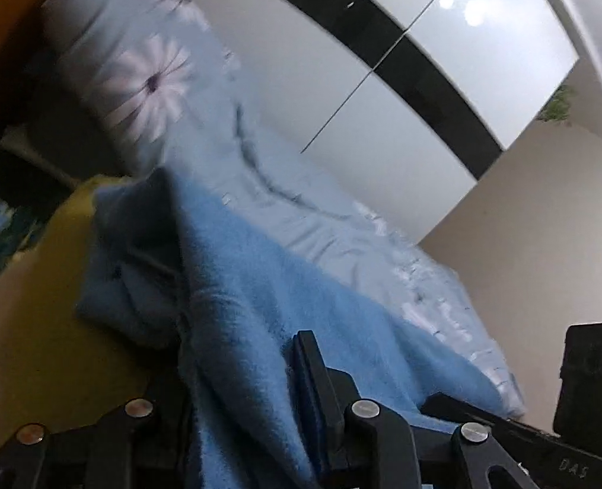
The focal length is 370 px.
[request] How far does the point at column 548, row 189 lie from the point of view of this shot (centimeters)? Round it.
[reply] Approximately 275 cm.
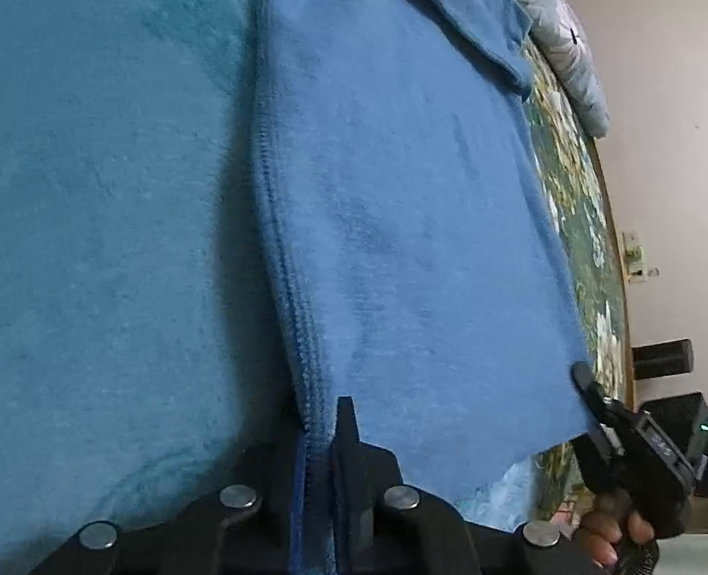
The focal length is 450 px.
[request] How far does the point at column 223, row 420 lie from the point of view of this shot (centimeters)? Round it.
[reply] Approximately 11 cm.
